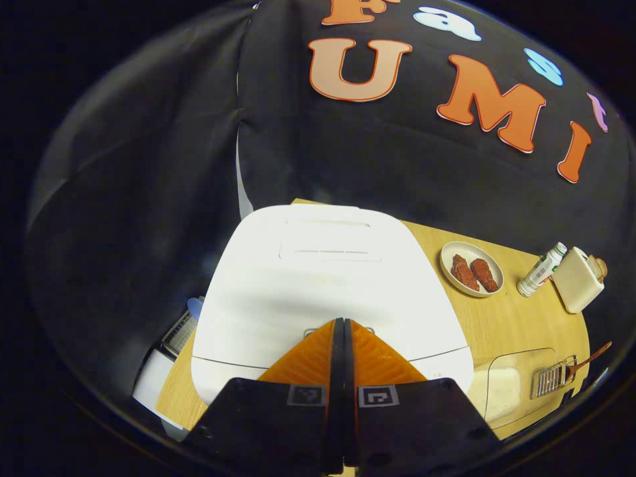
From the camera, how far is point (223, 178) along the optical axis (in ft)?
2.439

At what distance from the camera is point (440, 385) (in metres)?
0.055

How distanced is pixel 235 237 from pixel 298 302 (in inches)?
4.56

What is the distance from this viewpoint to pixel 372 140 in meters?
0.584

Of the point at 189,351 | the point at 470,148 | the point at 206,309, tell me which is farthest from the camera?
the point at 470,148

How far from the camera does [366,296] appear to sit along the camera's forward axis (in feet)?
0.586

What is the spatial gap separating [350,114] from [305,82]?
0.709ft

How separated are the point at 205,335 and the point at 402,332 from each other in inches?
6.31

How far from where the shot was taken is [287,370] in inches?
3.40

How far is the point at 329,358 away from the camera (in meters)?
0.097

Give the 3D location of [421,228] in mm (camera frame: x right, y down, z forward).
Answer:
(327, -35, 614)

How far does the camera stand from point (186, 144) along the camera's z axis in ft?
1.672

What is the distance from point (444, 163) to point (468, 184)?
11.8cm

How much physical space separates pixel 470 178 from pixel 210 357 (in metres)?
0.771

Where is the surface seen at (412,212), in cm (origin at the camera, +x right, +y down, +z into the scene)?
(33.5, -10.8, 69.7)

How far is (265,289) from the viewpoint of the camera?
18.0cm

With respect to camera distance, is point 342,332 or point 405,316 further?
point 405,316

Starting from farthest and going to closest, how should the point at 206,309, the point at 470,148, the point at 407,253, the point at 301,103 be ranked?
the point at 301,103 → the point at 470,148 → the point at 407,253 → the point at 206,309

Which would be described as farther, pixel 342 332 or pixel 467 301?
pixel 467 301

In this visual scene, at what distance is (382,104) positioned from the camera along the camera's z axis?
49.2 cm

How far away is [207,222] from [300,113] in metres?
0.565

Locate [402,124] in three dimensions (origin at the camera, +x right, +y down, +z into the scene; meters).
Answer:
(0.242, -0.393, 0.513)

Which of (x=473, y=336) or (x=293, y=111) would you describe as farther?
(x=293, y=111)
